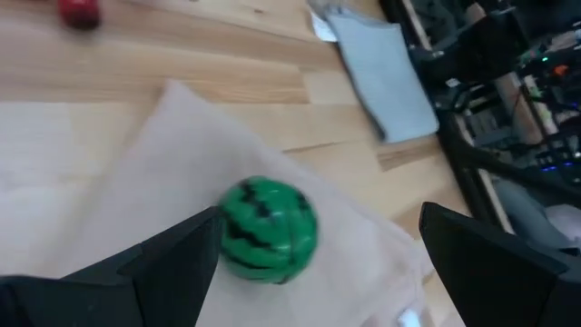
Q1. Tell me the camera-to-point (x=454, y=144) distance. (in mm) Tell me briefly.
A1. It's roughly 491mm from the lens.

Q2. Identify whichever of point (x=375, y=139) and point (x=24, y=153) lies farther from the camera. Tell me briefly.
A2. Looks like point (x=375, y=139).

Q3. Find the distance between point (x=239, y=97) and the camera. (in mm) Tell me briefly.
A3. It's 236mm away.

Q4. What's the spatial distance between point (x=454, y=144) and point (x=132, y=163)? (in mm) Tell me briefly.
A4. Roughly 488mm.

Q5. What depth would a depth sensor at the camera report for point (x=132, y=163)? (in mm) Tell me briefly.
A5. That's 159mm.

